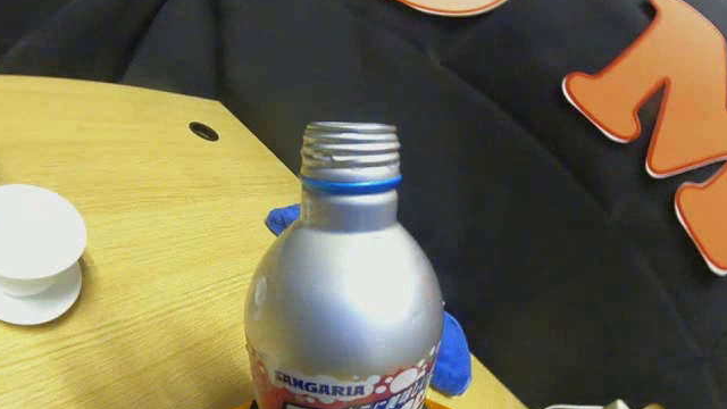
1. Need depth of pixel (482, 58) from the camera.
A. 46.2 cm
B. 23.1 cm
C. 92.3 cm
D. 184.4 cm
A
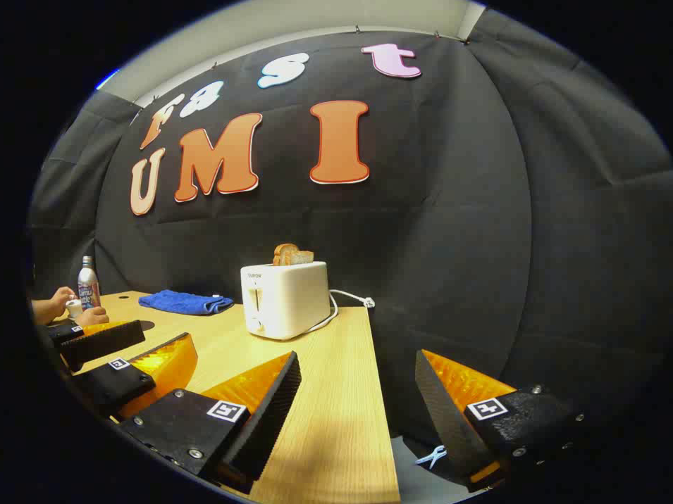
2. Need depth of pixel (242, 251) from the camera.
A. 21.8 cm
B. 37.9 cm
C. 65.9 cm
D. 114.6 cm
C
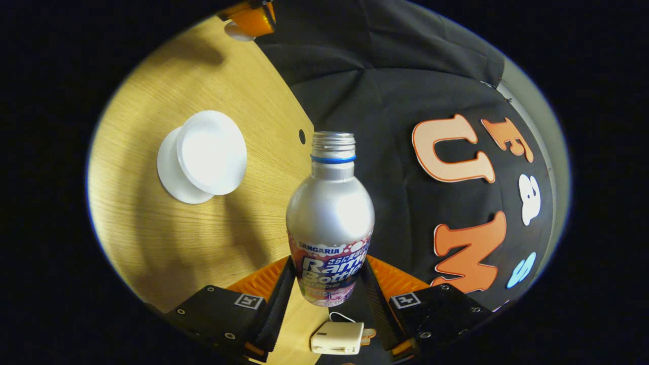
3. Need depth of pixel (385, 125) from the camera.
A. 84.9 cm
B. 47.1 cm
B
